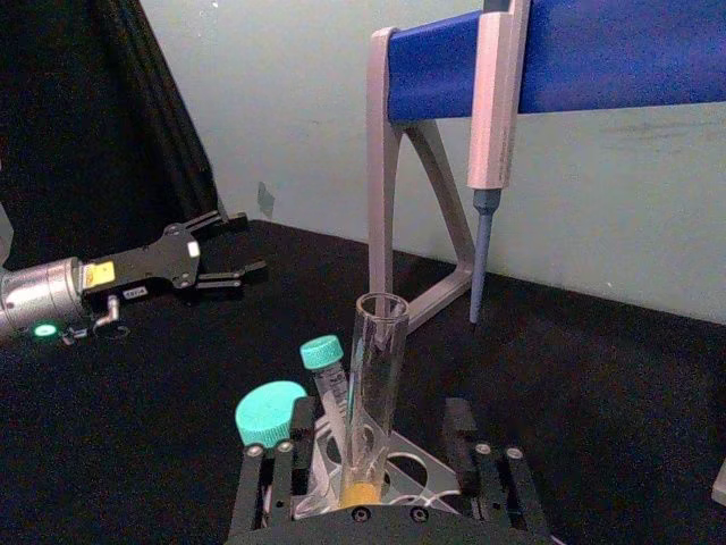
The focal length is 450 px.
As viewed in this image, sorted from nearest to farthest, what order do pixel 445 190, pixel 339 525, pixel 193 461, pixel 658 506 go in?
pixel 339 525
pixel 658 506
pixel 193 461
pixel 445 190

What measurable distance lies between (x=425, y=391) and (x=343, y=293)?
0.210m

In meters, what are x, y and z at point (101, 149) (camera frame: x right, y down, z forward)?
(-0.512, -0.245, 0.877)

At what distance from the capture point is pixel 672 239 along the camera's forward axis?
14.50 inches

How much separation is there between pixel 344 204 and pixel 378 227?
0.987 ft

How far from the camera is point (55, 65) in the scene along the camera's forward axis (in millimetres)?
804

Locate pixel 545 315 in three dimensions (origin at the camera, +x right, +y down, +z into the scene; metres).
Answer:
(0.177, 0.040, 0.427)

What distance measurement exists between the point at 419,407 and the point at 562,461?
109 mm

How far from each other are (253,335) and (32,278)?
21.7 centimetres

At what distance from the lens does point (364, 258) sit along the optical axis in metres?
0.638

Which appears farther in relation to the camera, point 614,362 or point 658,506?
point 614,362

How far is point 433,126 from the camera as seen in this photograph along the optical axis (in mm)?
411

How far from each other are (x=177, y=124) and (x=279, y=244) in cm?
39.2

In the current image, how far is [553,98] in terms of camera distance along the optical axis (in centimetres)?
26.6

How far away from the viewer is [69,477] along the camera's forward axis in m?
0.359

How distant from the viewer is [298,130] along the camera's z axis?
687 millimetres

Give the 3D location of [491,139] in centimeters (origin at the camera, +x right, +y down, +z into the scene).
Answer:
(8.0, -8.2, 27.3)

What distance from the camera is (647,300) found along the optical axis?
16.08 inches

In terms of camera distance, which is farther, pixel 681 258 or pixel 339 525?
pixel 681 258

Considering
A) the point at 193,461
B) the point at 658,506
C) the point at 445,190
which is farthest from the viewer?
the point at 445,190

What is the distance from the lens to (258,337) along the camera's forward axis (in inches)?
19.50

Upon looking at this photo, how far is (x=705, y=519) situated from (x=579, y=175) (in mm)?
275

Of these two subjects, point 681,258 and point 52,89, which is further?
point 52,89
